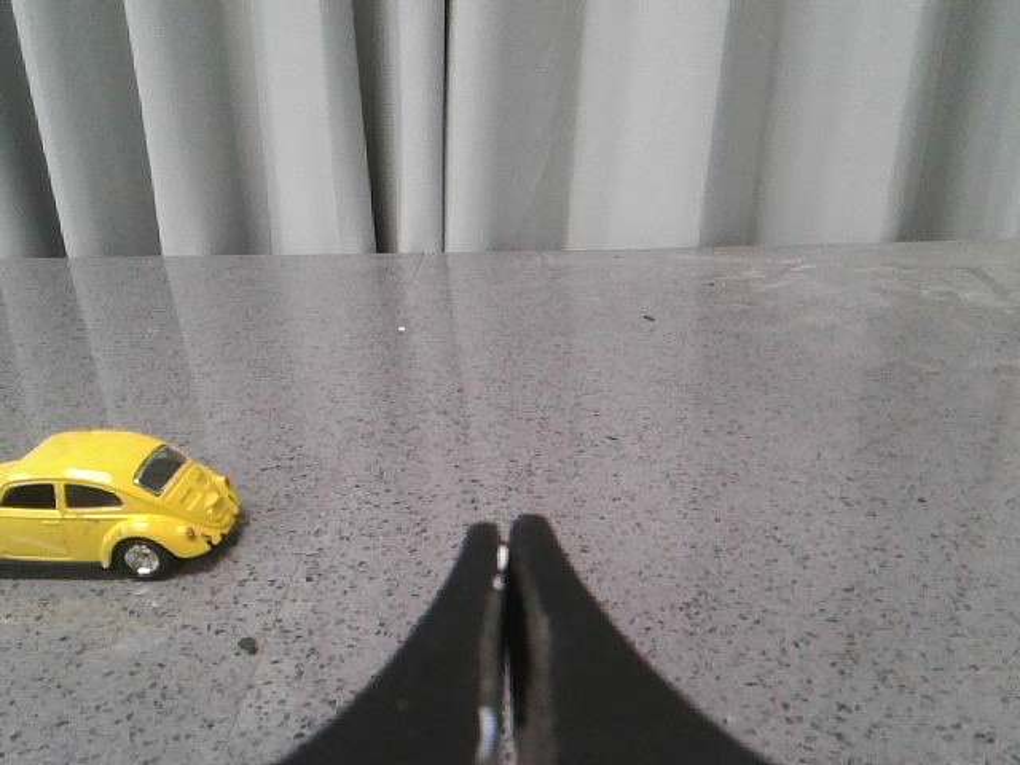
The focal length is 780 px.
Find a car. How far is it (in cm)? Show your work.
Pixel: (104, 517)
Endpoints: (112, 568), (128, 430)
Span in pixels = sqrt((128 - 112)**2 + (568 - 430)**2) = 139 px
True span ~ 5.0 cm
Distance = focal length * true span / span in pixels = 780 * 5.0 / 139 = 28.1 cm
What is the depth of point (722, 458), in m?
0.341
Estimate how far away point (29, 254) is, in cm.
71.3
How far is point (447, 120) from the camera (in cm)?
64.9
